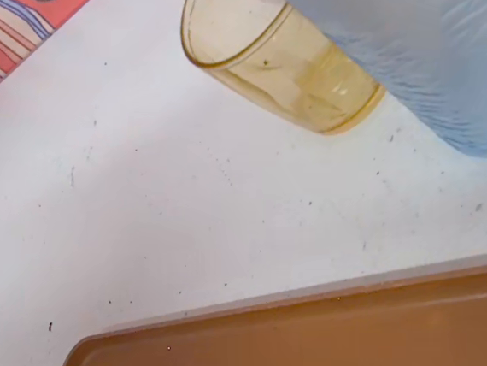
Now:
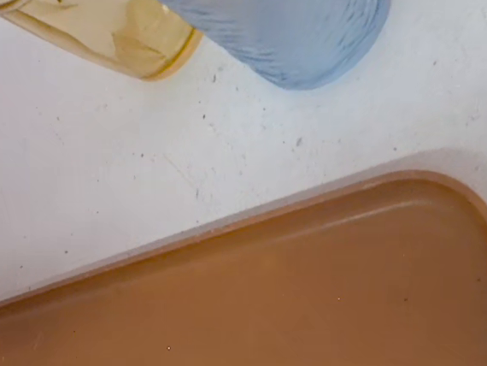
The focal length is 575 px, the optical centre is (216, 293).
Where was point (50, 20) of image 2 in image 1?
[252, 79]
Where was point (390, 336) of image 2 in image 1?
out of view
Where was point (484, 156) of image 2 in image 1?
out of view
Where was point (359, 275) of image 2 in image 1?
out of view
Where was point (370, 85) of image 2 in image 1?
out of view
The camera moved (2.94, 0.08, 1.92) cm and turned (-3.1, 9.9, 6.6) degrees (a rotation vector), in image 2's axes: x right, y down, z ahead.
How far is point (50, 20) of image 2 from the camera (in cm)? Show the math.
Same point in image 1: (252, 79)
Lens distortion: small, but non-square pixels can throw off triangulation
Depth ≈ 24.4 cm
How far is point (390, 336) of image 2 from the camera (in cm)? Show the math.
Same point in image 1: out of view, so can't triangulate
Depth ≈ 21.0 cm
